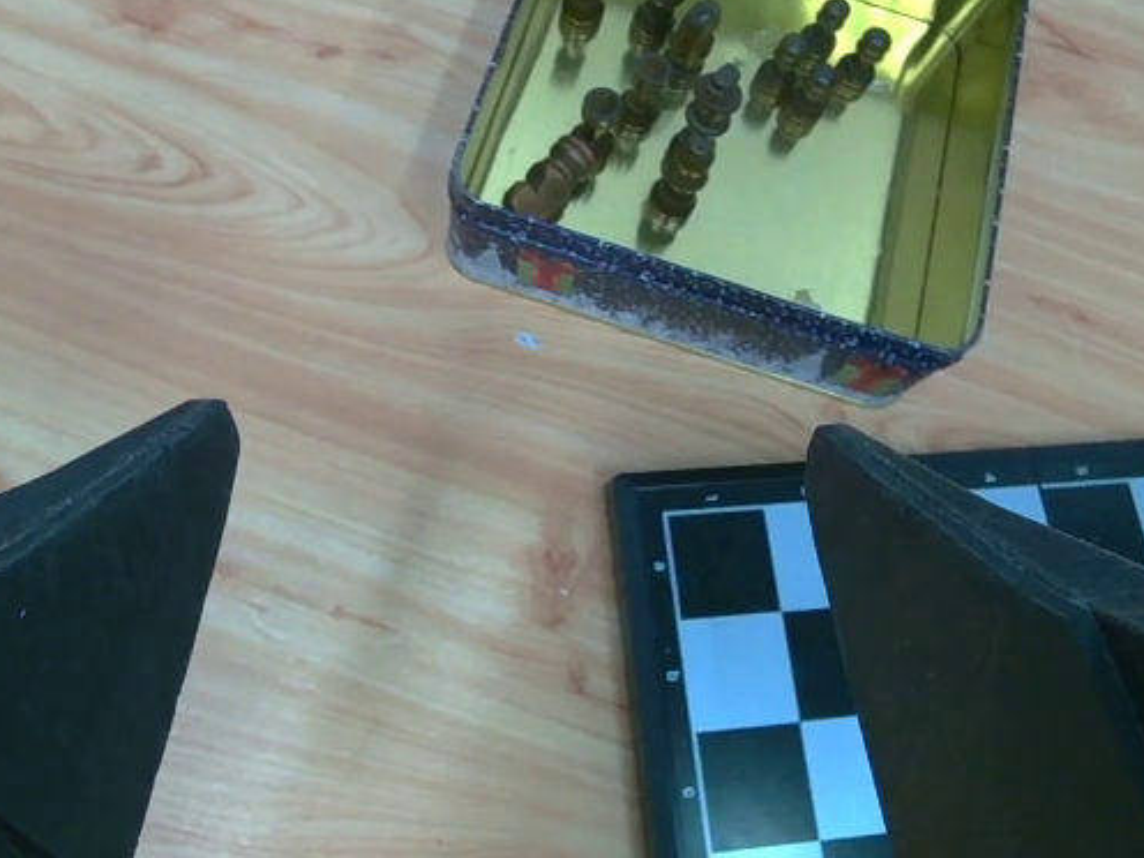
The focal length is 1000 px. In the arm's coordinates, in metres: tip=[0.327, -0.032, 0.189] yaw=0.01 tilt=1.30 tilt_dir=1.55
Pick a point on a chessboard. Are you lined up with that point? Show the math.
Chessboard: pixel (759, 789)
Going straight down, the gripper lands at: (457, 607)
Error right in the image: about 0.088 m
Error up in the image: about -0.049 m
Image right, in the arm's axes = (cos(yaw), sin(yaw)) = (cos(0.01), sin(0.01)) = (1.000, 0.010)
Image up, in the arm's axes = (-sin(yaw), cos(yaw)) = (-0.010, 1.000)
Move = error right * image right + error up * image up = 0.088 * (1.000, 0.010) + (-0.049) * (-0.010, 1.000) = (0.088, -0.048) m
New position = tip + move = (0.327, -0.032) + (0.088, -0.048) = (0.415, -0.080) m
Distance to move = sqrt(0.088^2 + (-0.048)^2) = 0.100 m
Lined up (within 0.02 m)? 0.100 >= 0.02, so no
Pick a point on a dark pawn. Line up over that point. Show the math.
Dark pawn: pixel (651, 26)
Going straight down, the gripper lands at: (457, 607)
Error right in the image: about 0.062 m
Error up in the image: about 0.215 m
Image right, in the arm's axes = (cos(yaw), sin(yaw)) = (cos(0.01), sin(0.01)) = (1.000, 0.010)
Image up, in the arm's axes = (-sin(yaw), cos(yaw)) = (-0.010, 1.000)
Move = error right * image right + error up * image up = 0.062 * (1.000, 0.010) + 0.215 * (-0.010, 1.000) = (0.060, 0.216) m
New position = tip + move = (0.327, -0.032) + (0.060, 0.216) = (0.387, 0.184) m
Distance to move = sqrt(0.060^2 + 0.216^2) = 0.224 m
Lined up already (within 0.02 m)? 0.224 >= 0.02, so no
